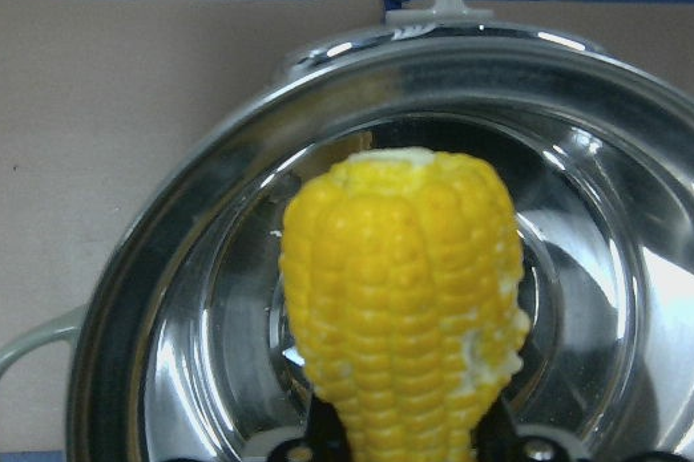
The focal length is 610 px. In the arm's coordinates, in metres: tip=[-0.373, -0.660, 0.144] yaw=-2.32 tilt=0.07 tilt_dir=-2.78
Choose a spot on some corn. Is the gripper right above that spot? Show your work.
Corn: pixel (403, 254)
Going straight down, the gripper lands at: (399, 400)
Offset right in the image ≈ -0.003 m
Offset up in the image ≈ 0.048 m
Image right, in the arm's axes = (cos(yaw), sin(yaw)) = (cos(-2.32), sin(-2.32)) = (-0.681, -0.732)
Image up, in the arm's axes = (-sin(yaw), cos(yaw)) = (0.732, -0.681)
Move = offset right × image right + offset up × image up = -0.003 × (-0.681, -0.732) + 0.048 × (0.732, -0.681) = (0.037, -0.030) m
New position = tip + move = (-0.373, -0.660) + (0.037, -0.030) = (-0.336, -0.690) m
Length of the move = √(0.037² + (-0.030)²) = 0.048 m
Lined up (within 0.02 m)? 0.048 ≥ 0.02, so no
